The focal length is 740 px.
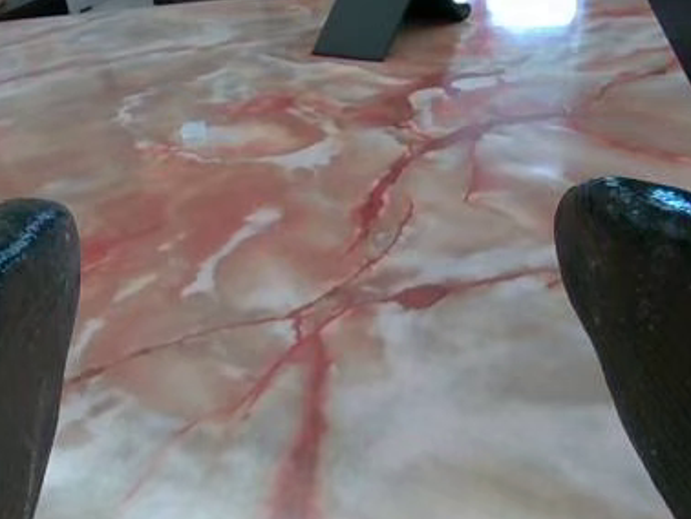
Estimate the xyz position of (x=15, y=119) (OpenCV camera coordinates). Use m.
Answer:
(-0.240, -0.102, 0.521)

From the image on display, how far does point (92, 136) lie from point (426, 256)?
27.0 centimetres

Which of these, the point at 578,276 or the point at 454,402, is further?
the point at 454,402

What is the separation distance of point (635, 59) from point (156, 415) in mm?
383

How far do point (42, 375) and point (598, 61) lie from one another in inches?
18.45

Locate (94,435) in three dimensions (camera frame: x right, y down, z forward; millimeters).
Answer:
(-80, 56, 228)

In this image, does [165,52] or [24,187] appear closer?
[24,187]

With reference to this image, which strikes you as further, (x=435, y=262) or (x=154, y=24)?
(x=154, y=24)

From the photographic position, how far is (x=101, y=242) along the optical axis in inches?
13.37

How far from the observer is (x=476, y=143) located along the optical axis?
1.295 ft

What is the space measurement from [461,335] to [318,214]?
10.9 cm

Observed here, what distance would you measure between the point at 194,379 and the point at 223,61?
1.285 feet

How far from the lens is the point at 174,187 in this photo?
1.266 feet

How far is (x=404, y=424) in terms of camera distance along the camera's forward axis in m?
0.224

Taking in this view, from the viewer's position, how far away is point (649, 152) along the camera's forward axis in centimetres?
36.7

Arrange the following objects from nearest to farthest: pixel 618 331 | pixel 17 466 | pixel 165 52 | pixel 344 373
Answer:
pixel 17 466
pixel 618 331
pixel 344 373
pixel 165 52

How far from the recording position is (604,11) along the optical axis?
0.580 meters

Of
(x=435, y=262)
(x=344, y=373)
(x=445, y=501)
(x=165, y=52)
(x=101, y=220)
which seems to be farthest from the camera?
(x=165, y=52)

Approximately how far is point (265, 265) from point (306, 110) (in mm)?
184

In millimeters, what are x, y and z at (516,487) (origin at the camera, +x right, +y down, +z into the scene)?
(44, 60, 201)

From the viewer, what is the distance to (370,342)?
25.9 centimetres

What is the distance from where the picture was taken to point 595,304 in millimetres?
97

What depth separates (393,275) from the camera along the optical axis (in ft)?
0.966
